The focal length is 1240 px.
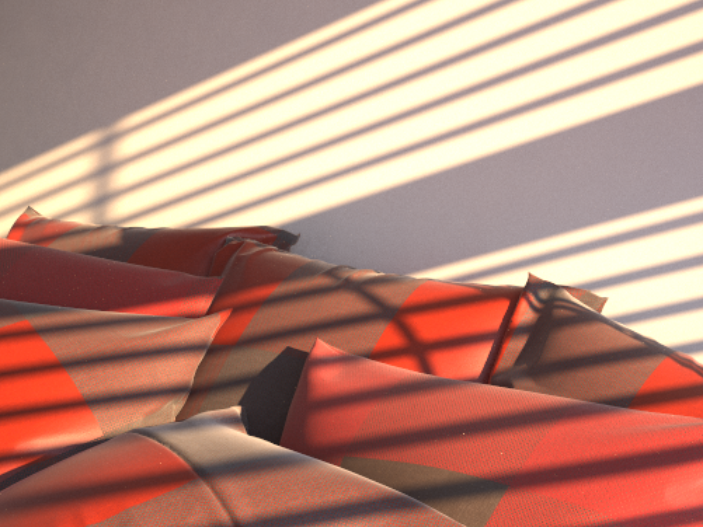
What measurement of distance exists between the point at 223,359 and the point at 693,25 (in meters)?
0.93

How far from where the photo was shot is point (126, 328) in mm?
2026

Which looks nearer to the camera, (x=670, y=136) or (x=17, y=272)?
(x=670, y=136)

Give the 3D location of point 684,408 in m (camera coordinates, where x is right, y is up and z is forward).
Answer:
(0.44, -0.19, 1.64)

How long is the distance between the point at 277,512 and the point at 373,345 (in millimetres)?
587

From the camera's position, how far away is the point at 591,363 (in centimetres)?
175

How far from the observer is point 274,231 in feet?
7.86

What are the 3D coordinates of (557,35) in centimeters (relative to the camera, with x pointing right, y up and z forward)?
(35, 39, 212)

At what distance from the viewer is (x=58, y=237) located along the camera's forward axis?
2574 millimetres

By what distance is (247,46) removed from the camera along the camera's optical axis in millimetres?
2605

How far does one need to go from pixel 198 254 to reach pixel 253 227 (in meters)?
0.12

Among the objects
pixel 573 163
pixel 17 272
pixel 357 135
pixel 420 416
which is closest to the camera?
pixel 420 416

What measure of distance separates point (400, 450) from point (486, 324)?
41cm

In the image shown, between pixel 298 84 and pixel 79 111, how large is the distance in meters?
0.71

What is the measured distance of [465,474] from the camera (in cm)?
148

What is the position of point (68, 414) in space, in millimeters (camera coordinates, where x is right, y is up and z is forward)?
(-427, -227, 1878)

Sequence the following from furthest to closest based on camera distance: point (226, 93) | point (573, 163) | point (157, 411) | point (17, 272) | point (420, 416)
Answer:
point (226, 93) → point (17, 272) → point (573, 163) → point (157, 411) → point (420, 416)

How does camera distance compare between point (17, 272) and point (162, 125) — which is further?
point (162, 125)

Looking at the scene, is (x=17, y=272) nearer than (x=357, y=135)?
Yes

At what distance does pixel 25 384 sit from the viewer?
191 centimetres

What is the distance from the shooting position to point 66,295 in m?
2.19

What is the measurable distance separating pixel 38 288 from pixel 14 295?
0.14 feet

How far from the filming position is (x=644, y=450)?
140cm
